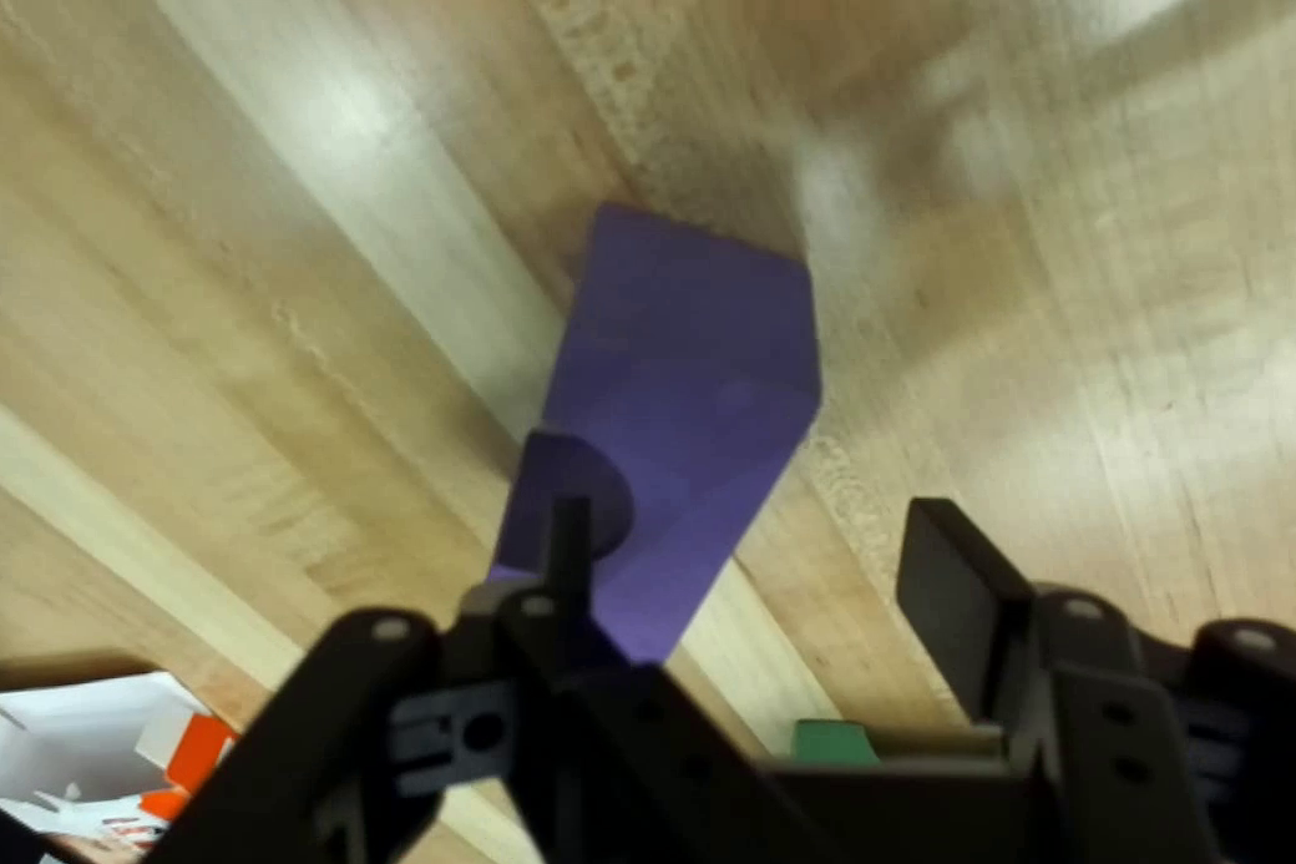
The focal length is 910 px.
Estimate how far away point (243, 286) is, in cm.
17.8
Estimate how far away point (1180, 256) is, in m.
0.15
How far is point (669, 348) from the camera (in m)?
0.13
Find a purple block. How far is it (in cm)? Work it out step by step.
Pixel: (697, 331)
Edges: (544, 407), (778, 480)
Size in the image = sqrt((778 - 544)^2 + (480 - 407)^2) = 245 px
Actual size ≈ 3.7 cm
Distance from the camera = focal length * actual size / size in the image = 910 * 3.7 / 245 = 13.7 cm
